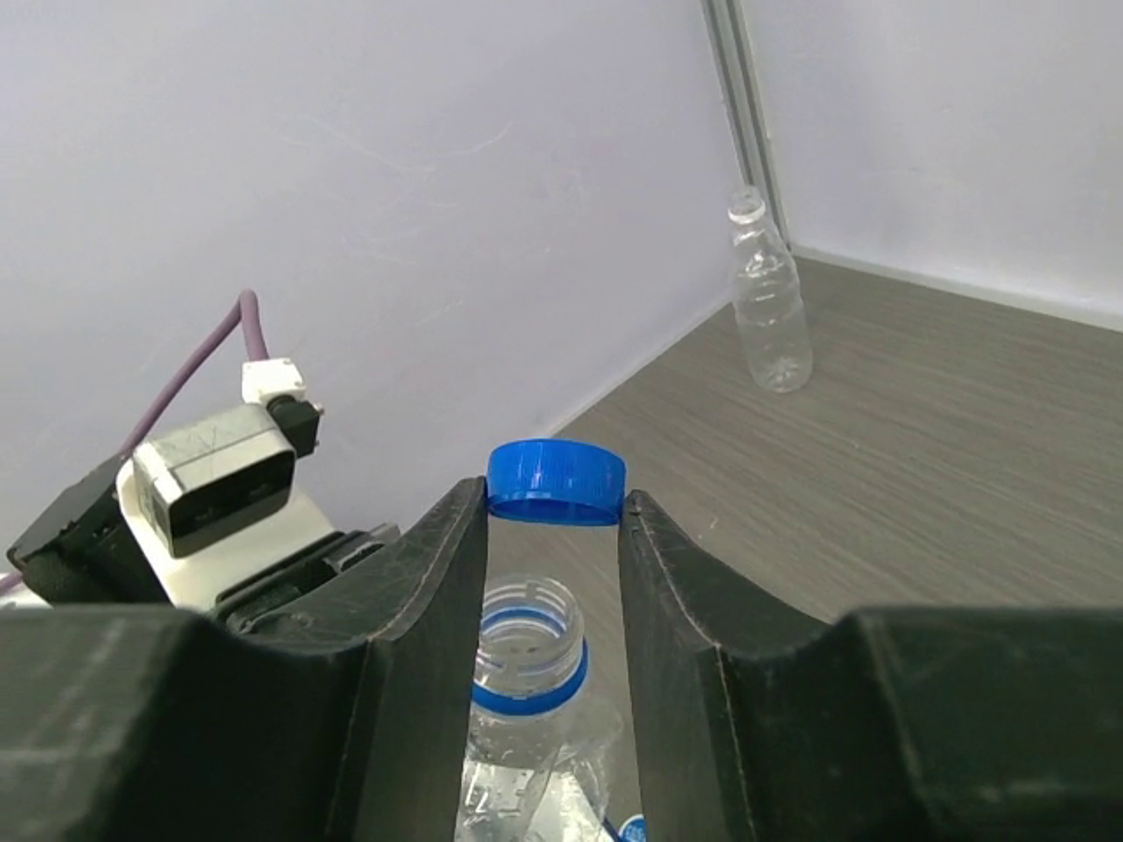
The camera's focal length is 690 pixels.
Estimate the distance between the camera and the bottle at [765, 279]. Report lengths in millimetres.
Answer: 611mm
open gripper how much for the bottle at [765, 279]? Report lengths in millimetres.
Answer: 59mm
Please estimate how far the dark blue cap at [544, 481] lies from the bottle at [765, 279]. Report lengths in millimetres.
Answer: 528mm
Could you tell me how long the dark blue cap at [544, 481] is in the real world? Report lengths in millimetres.
Answer: 28mm
What's the z-distance of the dark blue cap at [544, 481] from the camera? Report lengths in millimetres.
Answer: 135mm
Before I pick it up, is the dark blue cap at [544, 481] wider than 30mm? Answer yes or no.
Answer: no
